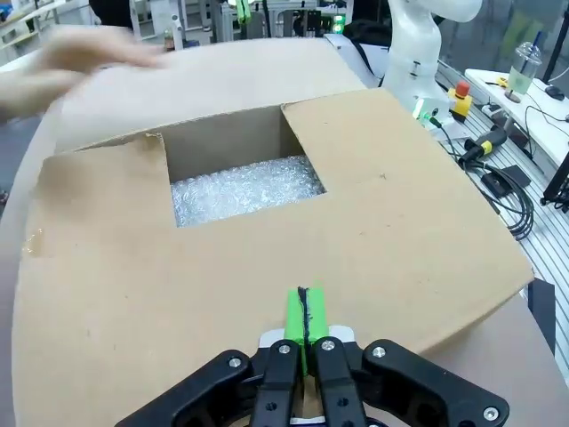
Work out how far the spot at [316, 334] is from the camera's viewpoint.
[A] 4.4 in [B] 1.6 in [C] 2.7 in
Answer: A
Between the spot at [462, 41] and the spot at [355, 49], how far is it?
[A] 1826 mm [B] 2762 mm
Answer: A
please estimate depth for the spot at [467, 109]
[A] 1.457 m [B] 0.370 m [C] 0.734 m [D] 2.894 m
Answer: C
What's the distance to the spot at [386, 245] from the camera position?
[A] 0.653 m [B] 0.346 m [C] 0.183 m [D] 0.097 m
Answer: C
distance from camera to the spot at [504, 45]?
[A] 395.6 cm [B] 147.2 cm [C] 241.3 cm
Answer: C
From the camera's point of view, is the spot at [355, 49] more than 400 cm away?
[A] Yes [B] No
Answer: B
